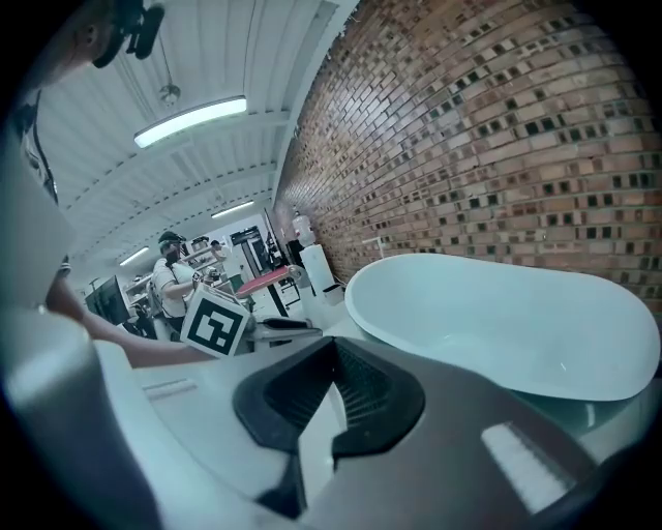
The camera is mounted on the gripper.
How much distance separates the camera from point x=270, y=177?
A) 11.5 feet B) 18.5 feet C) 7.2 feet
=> A)
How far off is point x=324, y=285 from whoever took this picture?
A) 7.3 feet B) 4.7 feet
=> A)
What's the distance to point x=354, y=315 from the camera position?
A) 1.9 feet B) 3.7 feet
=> A)
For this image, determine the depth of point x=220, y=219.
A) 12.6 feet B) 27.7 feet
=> A)
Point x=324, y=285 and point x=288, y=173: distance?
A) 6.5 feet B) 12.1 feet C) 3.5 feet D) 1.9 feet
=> A)
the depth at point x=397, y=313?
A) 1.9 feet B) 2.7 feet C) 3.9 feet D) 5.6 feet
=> B)
